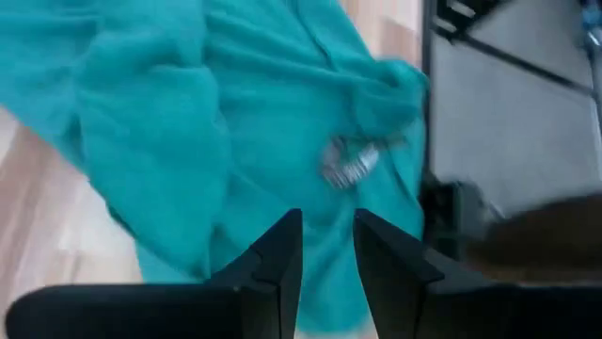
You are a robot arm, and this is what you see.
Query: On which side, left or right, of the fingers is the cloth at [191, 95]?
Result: left
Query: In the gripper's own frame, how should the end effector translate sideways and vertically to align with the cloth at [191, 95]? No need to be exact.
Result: left 10 cm, up 3 cm
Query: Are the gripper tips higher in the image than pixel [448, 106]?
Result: no
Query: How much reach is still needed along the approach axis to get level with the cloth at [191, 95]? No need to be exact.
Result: 14 cm
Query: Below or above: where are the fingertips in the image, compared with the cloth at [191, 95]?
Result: below
